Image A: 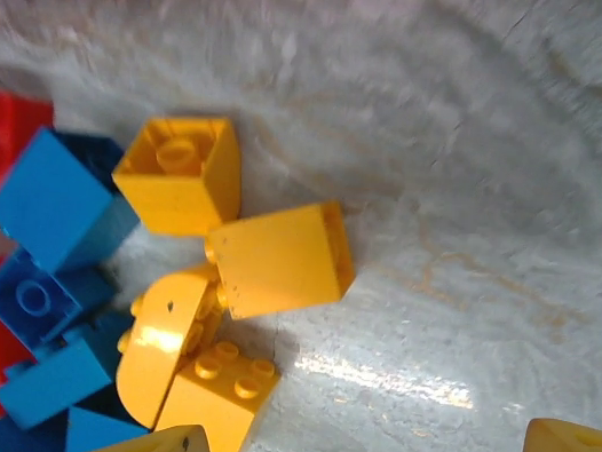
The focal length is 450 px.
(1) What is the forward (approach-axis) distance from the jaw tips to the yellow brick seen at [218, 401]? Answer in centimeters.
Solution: 5.3
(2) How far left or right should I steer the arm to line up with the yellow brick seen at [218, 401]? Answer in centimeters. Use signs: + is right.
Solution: -5.1
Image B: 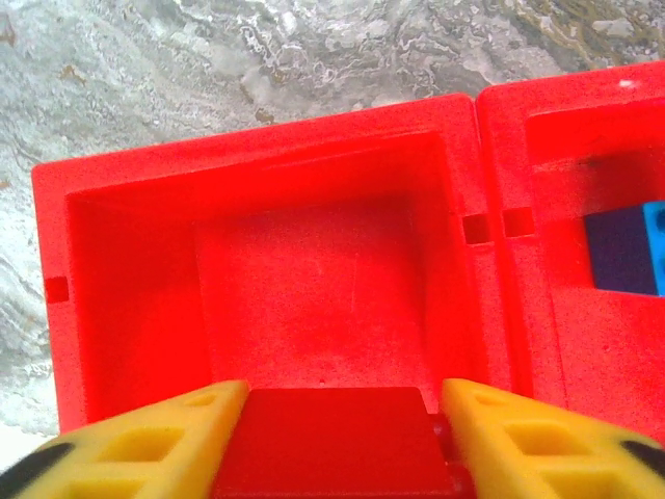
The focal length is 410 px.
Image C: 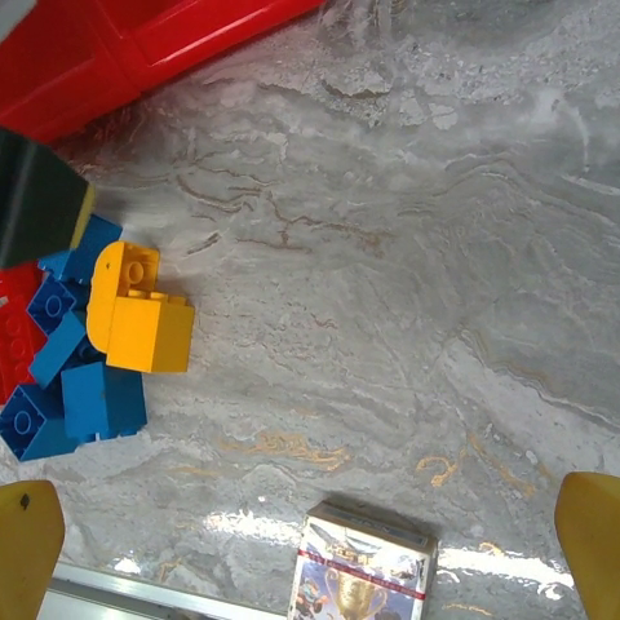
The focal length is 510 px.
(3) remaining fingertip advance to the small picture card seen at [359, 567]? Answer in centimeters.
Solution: 8.4
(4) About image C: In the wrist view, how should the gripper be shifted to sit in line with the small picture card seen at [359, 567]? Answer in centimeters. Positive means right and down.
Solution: [2.4, 12.7]
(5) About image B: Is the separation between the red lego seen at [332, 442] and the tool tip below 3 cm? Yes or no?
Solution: Yes.
